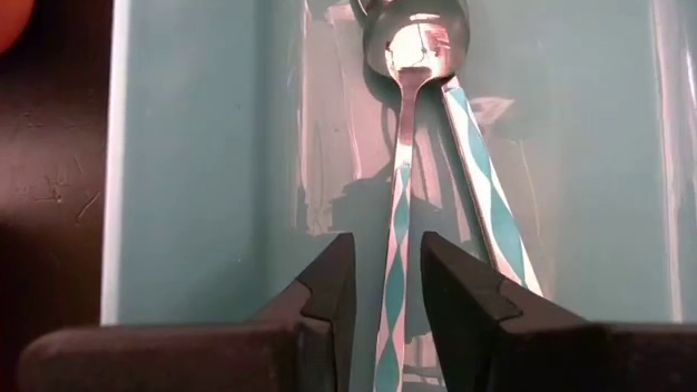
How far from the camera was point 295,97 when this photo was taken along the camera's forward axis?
137 mm

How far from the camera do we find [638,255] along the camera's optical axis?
0.130 m

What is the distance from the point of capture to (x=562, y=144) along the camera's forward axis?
0.442ft

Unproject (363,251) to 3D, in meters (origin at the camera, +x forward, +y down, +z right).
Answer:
(0.132, 0.020, 0.005)

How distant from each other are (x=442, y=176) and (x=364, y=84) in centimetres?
4.5

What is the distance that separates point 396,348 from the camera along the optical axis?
0.126 meters

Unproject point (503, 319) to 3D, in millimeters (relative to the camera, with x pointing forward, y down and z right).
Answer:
(60, 20, 26)

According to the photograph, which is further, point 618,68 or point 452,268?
point 618,68

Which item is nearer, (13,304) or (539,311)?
(539,311)

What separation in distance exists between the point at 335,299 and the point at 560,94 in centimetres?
12.2

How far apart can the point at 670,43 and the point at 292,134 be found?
14.5 cm

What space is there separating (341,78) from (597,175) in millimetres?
102

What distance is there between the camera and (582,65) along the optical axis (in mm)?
137

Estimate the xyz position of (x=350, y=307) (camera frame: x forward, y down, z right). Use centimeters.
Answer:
(8.5, 2.6, 0.0)

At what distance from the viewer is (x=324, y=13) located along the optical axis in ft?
0.461

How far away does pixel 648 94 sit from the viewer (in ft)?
0.443

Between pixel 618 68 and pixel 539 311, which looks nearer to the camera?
pixel 539 311

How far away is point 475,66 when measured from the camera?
13.8cm

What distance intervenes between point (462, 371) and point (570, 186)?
0.092 metres

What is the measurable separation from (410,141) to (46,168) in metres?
0.146

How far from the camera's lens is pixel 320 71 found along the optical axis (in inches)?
5.46
